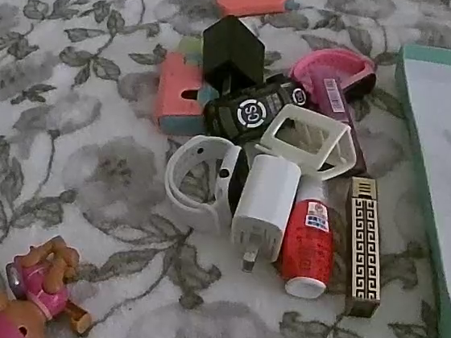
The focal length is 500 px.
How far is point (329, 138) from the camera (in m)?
0.268
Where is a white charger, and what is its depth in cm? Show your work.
Pixel: (265, 204)
Edge pixels: (246, 269), (278, 157)
Span in pixels = sqrt((278 - 246)**2 + (269 - 157)**2) = 116 px
Actual span ~ 6.2 cm
Depth = focal length * actual span / span in pixels = 500 * 6.2 / 116 = 26.7 cm
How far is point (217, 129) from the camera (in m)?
0.308
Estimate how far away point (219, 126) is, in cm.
30.6
